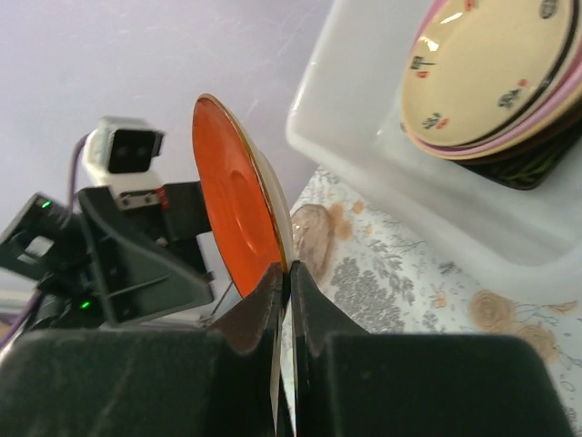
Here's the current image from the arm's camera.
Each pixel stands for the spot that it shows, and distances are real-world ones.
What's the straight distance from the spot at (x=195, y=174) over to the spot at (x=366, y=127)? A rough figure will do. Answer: approx 313 millimetres
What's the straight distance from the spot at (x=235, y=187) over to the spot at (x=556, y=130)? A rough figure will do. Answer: approx 233 millimetres
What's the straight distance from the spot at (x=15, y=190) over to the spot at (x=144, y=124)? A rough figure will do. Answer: approx 426 millimetres
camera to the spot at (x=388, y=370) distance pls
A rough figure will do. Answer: Maybe 32 millimetres.
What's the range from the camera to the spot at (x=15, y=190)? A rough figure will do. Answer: Depth: 576 millimetres.
